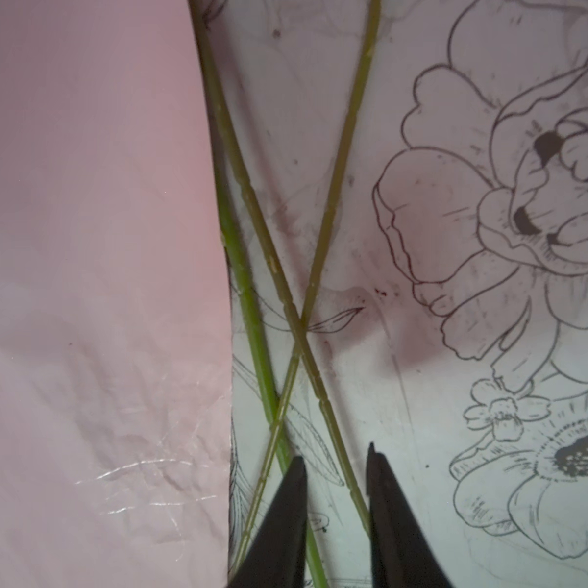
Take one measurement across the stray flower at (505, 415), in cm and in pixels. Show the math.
True size: about 1.7 cm
Edge pixels: (497, 440), (513, 394)
Size in pixels = sqrt((513 - 497)^2 + (440 - 394)^2) = 49 px
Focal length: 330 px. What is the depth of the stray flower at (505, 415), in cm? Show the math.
Distance = focal length * true size / size in pixels = 330 * 1.7 / 49 = 11.4 cm
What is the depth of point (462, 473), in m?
0.121
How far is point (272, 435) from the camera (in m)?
0.131
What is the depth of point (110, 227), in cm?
12.3
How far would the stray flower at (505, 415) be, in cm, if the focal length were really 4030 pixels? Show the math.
Distance = focal length * true size / size in pixels = 4030 * 1.7 / 49 = 139.8 cm
